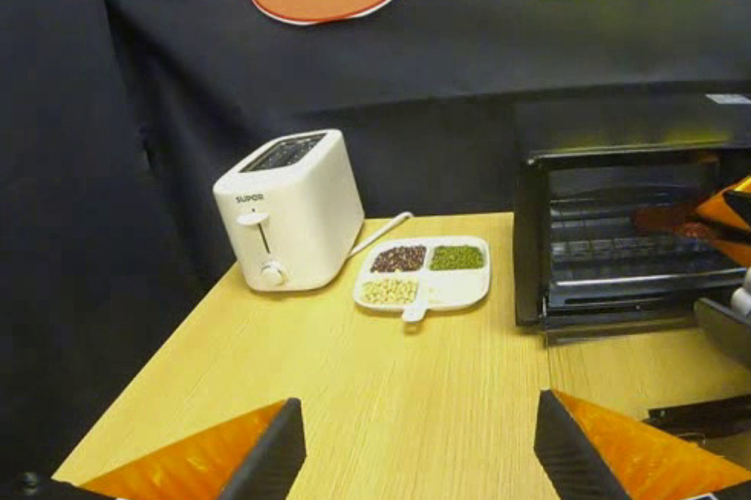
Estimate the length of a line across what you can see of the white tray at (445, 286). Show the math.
True size ≈ 14.9 cm
Edge pixels: (357, 279), (488, 279)
Size in the image = 488 - 357 = 131 px
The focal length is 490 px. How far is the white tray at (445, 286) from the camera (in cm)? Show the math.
Distance from the camera = focal length · true size / size in the image = 490 · 14.9 / 131 = 55.7 cm
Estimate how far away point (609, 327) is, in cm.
42.4
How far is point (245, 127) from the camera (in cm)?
72.2
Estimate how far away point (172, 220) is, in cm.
77.1
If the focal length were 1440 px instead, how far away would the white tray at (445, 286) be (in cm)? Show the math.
Distance from the camera = focal length · true size / size in the image = 1440 · 14.9 / 131 = 163.8 cm
